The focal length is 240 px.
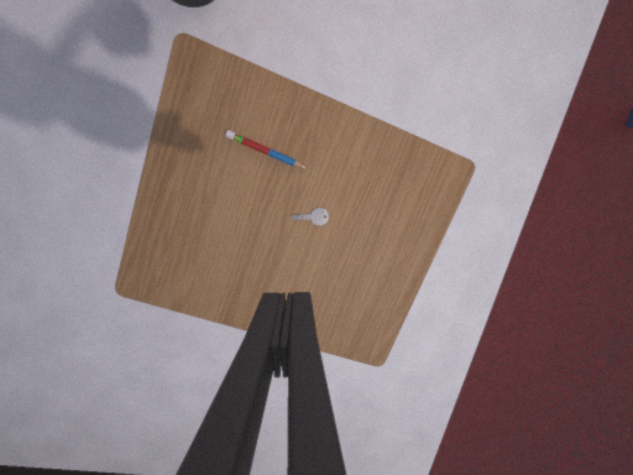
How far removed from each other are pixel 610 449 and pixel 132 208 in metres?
3.009

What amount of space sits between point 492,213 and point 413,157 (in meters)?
0.150

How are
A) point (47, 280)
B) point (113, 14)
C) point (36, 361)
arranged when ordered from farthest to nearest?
point (36, 361) → point (47, 280) → point (113, 14)

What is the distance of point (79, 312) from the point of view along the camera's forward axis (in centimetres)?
33.6

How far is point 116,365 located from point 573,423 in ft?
8.296

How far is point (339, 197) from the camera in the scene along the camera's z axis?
1.091ft

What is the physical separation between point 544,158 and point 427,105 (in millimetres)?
194

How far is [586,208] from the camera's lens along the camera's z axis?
49.86 inches

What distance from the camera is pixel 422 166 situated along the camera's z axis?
333 mm

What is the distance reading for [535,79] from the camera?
0.324m

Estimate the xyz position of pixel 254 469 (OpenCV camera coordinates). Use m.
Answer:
(-0.108, 0.400, 0.416)

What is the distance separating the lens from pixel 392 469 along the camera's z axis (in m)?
0.442

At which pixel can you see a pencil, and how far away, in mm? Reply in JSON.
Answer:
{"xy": [262, 149], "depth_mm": 303}

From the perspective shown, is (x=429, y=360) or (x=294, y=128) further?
(x=429, y=360)

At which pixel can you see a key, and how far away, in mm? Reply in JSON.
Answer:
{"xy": [314, 217], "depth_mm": 332}

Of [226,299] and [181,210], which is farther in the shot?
[226,299]

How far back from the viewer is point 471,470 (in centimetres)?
158.0

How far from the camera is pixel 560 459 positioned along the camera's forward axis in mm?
1628

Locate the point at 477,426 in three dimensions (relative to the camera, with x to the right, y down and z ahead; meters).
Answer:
(1.009, 1.179, 1.507)
